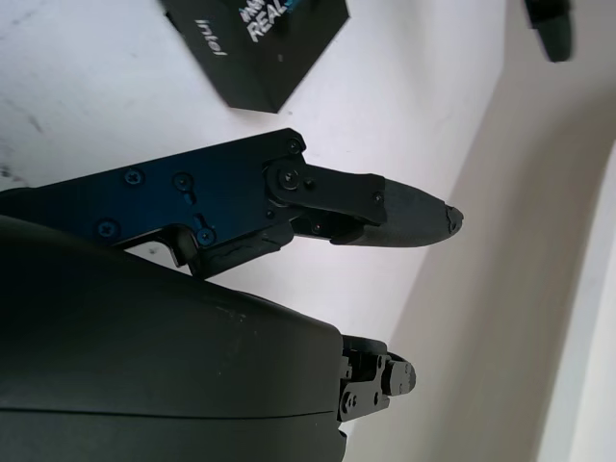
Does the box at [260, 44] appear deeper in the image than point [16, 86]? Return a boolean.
true
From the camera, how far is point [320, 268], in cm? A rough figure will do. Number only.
40
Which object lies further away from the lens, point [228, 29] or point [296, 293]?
point [296, 293]
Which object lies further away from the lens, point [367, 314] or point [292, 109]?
point [367, 314]
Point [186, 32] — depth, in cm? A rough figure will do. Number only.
19
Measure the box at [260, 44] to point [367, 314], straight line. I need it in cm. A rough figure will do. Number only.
43
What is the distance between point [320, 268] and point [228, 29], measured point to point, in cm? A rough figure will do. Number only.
26
